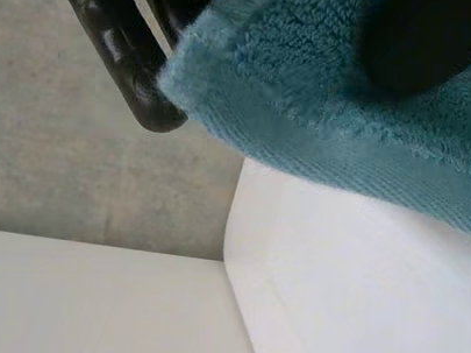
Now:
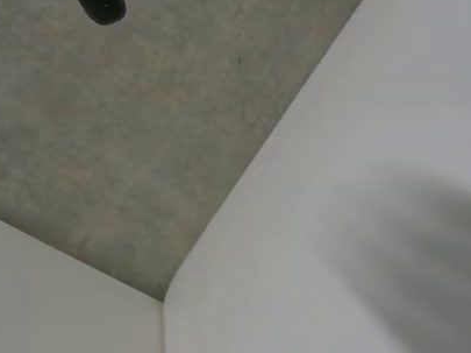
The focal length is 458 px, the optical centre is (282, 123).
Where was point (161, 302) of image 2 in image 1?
[220, 261]
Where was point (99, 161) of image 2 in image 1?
[86, 124]
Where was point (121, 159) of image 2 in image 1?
[112, 113]
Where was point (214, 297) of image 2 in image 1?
[280, 243]
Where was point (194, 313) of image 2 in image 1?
[262, 268]
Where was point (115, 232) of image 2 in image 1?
[139, 200]
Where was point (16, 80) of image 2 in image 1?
out of view
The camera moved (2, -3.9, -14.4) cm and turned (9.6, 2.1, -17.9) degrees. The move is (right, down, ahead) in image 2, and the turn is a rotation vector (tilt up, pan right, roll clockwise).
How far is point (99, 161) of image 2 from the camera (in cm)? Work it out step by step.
In image 1: (86, 124)
Lens distortion: small
With the camera's turn undone = (86, 124) rotated by (-9.6, -2.1, 17.9) degrees = (63, 136)
Disparity in x = 63 - 99 = -36 px
Pixels from centre = 63 - 282 = -219 px
Depth = (focal length * move right - pixels from centre * move ahead) / disparity = (458 * 2 - (-219) * (-14.4)) / (-36) = (916 - 3153.6) / (-36) = -2237.6 / (-36) = 62.2 cm
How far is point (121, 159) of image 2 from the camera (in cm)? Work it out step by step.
In image 1: (112, 113)
Lens distortion: small
With the camera's turn undone = (112, 113) rotated by (-9.6, -2.1, 17.9) degrees = (92, 134)
Disparity in x = 92 - 121 = -29 px
Pixels from centre = 92 - 282 = -190 px
Depth = (focal length * move right - pixels from centre * move ahead) / disparity = (458 * 2 - (-190) * (-14.4)) / (-29) = (916 - 2736) / (-29) = -1820 / (-29) = 62.8 cm
